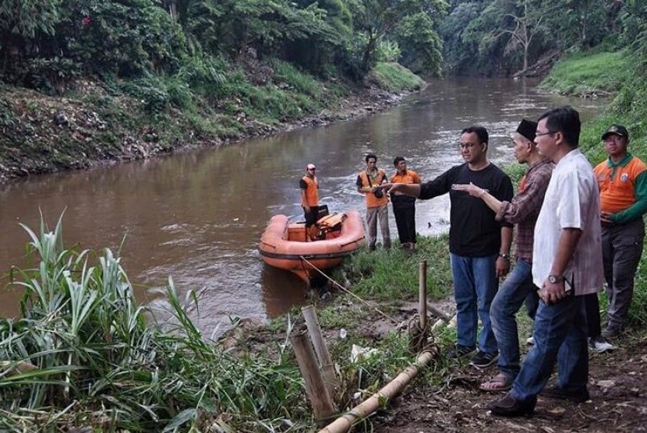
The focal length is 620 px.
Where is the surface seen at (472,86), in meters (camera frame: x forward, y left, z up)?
(43.66, -10.55, 9.23)

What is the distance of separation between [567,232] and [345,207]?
32.0ft

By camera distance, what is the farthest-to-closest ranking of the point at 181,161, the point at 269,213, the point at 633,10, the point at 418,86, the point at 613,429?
the point at 418,86 → the point at 633,10 → the point at 181,161 → the point at 269,213 → the point at 613,429

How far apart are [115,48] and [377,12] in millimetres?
17477

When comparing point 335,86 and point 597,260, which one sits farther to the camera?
point 335,86

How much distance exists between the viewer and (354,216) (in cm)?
973

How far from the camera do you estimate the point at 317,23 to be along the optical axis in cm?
2945

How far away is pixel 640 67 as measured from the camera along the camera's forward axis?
16422mm

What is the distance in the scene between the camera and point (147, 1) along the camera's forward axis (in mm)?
21391

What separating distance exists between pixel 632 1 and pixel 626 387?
48.8 ft

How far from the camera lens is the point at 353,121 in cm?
2644

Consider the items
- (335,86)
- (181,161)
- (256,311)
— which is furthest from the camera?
(335,86)

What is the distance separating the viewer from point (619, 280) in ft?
14.3

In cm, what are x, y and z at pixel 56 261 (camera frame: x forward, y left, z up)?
(351, 152, -25)

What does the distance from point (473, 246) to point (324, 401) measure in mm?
1497

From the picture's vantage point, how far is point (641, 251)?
4.36 meters

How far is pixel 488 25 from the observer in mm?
51875

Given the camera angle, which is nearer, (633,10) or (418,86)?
(633,10)

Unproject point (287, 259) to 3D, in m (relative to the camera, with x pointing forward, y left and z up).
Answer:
(8.06, 0.47, -0.56)

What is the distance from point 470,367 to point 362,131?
19813mm

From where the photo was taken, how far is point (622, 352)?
414 cm

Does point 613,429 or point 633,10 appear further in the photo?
point 633,10

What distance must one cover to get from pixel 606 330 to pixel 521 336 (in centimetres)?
61
